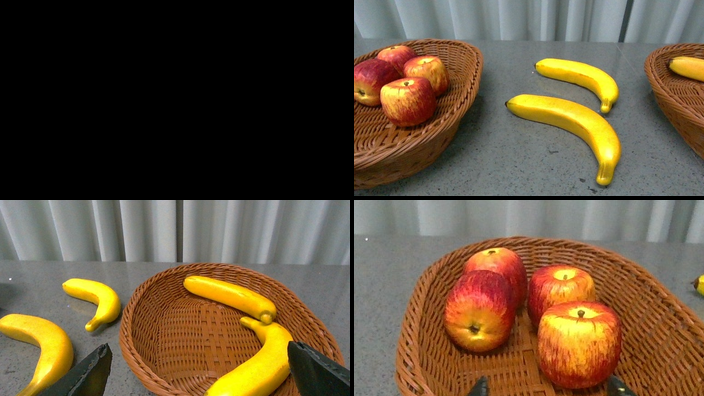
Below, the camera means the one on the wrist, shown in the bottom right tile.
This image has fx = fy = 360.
[INFO] required lateral move for the apple basket seen at [663, 356]: right
